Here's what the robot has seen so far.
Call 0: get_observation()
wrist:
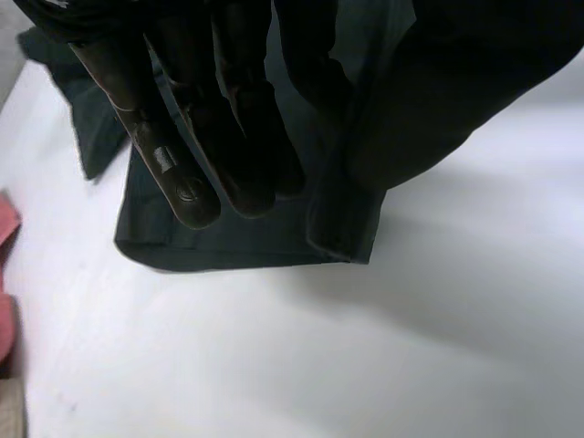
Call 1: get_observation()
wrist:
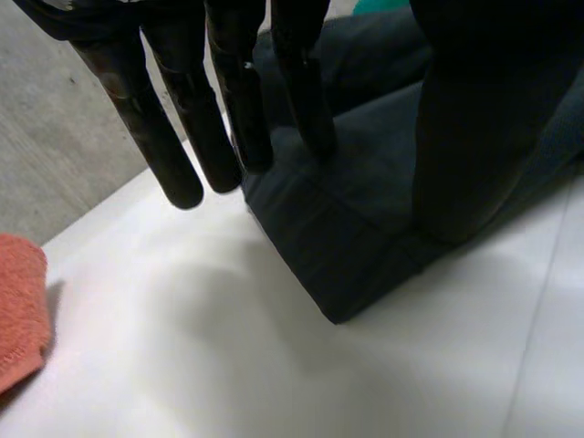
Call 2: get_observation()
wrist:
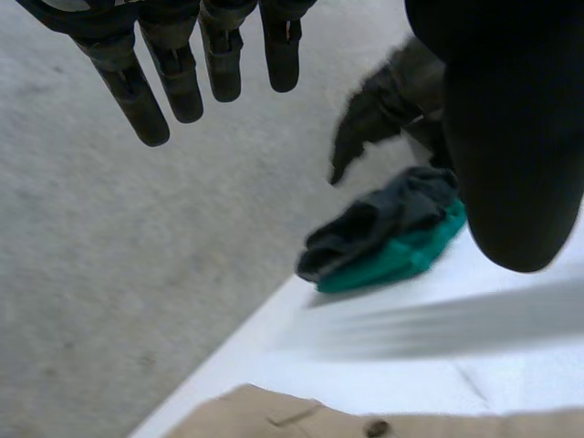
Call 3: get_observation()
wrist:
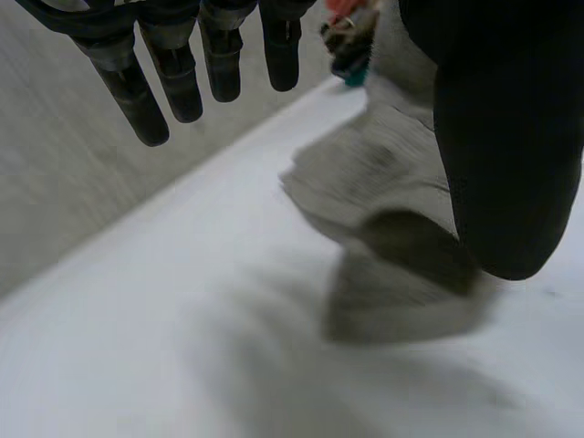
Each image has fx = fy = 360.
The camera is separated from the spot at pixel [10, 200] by 22.5 in.
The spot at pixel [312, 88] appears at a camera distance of 36.1 in.
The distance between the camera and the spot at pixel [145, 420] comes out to 8.0 in.
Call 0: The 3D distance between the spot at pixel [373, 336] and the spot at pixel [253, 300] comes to 3.1 in.
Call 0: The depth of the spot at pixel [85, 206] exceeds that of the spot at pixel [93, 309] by 2.5 in.
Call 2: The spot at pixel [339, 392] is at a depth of 13.9 in.
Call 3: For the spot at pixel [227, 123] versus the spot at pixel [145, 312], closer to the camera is the spot at pixel [145, 312].
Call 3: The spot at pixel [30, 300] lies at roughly 19.6 in from the camera.
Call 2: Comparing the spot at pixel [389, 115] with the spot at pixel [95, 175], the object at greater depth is the spot at pixel [95, 175].
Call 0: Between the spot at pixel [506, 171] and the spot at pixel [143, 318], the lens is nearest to the spot at pixel [506, 171].
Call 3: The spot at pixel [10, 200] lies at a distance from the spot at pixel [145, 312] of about 17.2 in.
